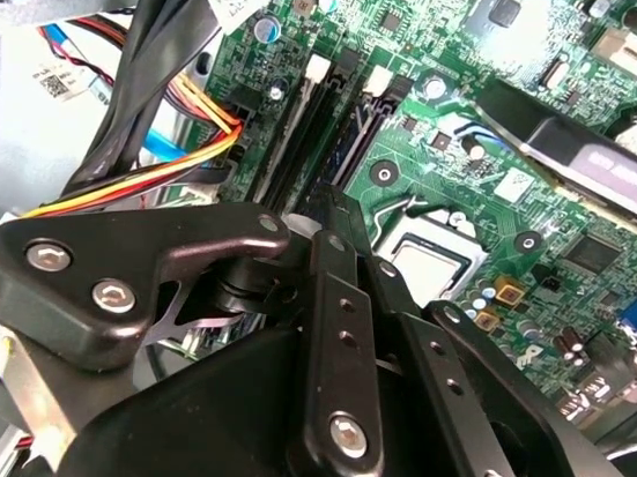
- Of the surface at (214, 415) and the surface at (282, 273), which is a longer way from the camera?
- The surface at (282, 273).
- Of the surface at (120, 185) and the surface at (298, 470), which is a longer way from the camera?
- The surface at (120, 185).
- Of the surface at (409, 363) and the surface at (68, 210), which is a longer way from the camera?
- The surface at (68, 210).
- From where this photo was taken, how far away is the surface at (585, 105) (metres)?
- Approximately 0.179 m.
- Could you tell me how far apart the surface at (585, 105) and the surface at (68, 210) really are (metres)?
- Looks like 0.191 m.
